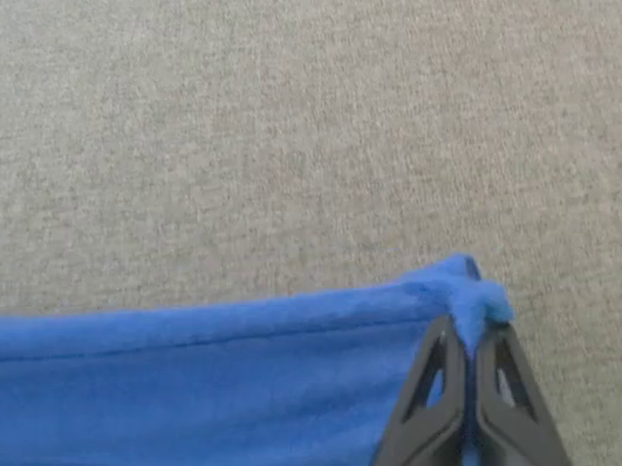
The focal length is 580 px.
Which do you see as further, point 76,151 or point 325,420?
point 76,151

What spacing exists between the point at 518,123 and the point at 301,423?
119 millimetres

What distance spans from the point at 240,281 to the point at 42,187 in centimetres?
8.2

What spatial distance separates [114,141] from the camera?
225mm

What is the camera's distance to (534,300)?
0.157 metres

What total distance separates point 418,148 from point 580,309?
0.076 m

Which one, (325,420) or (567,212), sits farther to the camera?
(567,212)

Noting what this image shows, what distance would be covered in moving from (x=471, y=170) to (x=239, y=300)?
0.082 metres

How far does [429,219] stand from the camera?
0.178 m

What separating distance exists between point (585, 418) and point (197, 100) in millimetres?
171

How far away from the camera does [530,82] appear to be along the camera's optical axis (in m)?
0.196

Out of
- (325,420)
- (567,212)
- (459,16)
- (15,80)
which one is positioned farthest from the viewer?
(15,80)

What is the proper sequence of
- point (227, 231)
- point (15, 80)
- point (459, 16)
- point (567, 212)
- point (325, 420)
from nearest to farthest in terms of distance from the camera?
point (325, 420), point (567, 212), point (227, 231), point (459, 16), point (15, 80)

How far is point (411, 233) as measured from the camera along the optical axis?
0.177 meters

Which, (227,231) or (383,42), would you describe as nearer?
(227,231)

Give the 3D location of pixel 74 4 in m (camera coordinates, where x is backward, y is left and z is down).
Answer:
(-0.280, 0.097, -0.097)

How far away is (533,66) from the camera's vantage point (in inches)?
7.86

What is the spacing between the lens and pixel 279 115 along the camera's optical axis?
0.700 ft

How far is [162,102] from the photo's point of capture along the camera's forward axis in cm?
23.0

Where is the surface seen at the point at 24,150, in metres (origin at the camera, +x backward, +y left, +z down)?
(-0.234, 0.097, -0.028)

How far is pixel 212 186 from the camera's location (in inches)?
8.02

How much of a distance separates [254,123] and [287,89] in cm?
1.8

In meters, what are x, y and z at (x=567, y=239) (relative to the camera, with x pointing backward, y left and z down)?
(-0.163, -0.076, 0.002)
